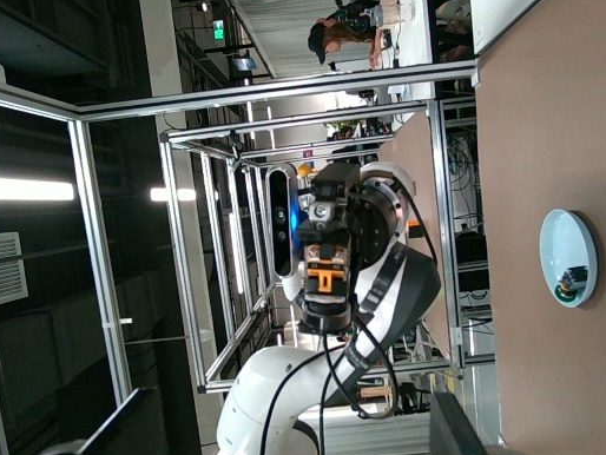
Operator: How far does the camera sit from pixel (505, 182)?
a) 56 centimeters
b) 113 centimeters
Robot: b
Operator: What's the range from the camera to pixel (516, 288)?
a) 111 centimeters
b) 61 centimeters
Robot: a
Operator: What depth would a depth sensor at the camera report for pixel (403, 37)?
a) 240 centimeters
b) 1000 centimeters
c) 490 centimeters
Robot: a
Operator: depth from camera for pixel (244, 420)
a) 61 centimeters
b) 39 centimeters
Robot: a
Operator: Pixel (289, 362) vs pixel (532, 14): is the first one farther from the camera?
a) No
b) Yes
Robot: a
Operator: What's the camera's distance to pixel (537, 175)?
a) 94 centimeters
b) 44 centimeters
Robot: a
